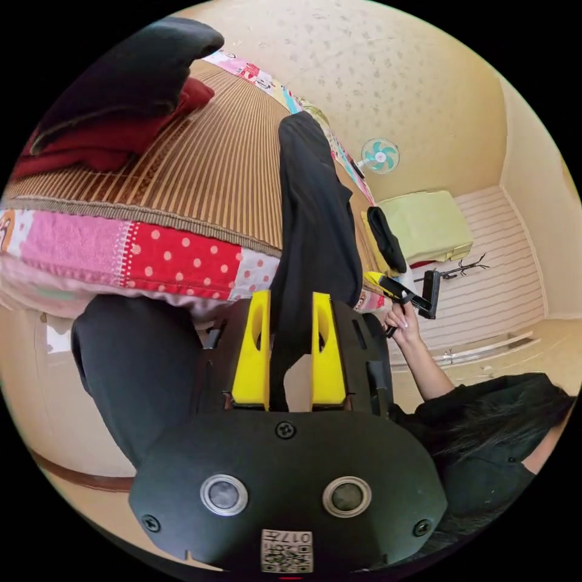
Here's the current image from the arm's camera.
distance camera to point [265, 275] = 27 cm.
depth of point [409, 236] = 197 cm.
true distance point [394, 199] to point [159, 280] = 292 cm.
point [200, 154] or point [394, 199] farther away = Point [394, 199].
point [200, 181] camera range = 19 cm.
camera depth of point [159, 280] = 16 cm.
